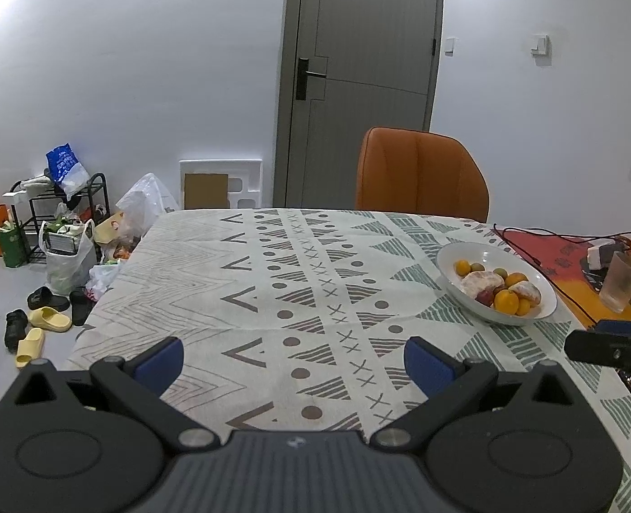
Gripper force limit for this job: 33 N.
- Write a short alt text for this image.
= A bowl of fruit on a table covered with a patterned cloth, seen from above a black gripper.
- In terms of depth, which comes first from the camera: the patterned tablecloth at (281,284) or point (58,227)?
= patterned tablecloth at (281,284)
- Find the depth of point (310,142). I need it in m. Number only.
= 1.763
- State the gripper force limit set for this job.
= The gripper force limit is 33 N.
- Which is the more distant of point (142,314) and point (80,341)?
= point (142,314)
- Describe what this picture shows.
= A gripper faces a table with a patterned cloth and a white bowl of fruit, with a brown chair and a grey door behind it and shoes and bags on the floor to the left.
